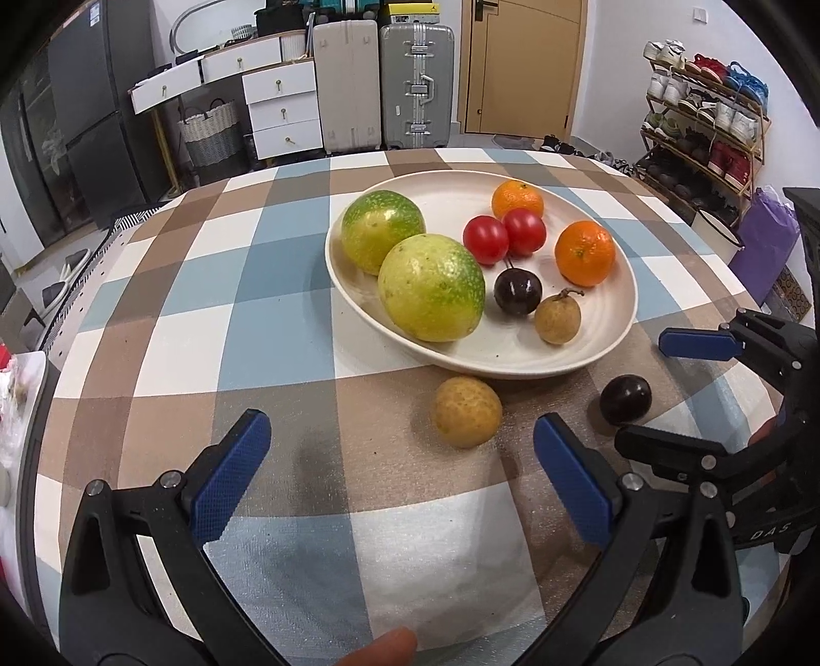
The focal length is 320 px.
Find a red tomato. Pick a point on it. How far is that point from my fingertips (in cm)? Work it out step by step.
Where the fingertips would meet: at (400, 404), depth ≈ 13.1 cm
Red tomato: at (485, 239), depth ≈ 20.8 cm
Ahead = object depth - fingertip depth = 20.8 - 13.1 = 7.7 cm
Right of the fingertips ≈ 5.9 cm
Down from the fingertips ≈ -9.2 cm
Distance = √(ahead² + right² + down²) = √(7.7² + 5.9² + (-9.2)²) = 13.4 cm
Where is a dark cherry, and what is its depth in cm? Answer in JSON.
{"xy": [628, 396], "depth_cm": 13.1}
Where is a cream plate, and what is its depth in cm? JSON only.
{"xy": [505, 348], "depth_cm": 17.5}
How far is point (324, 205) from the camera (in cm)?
30.0
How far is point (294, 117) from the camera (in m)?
1.428
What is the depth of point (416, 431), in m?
0.151
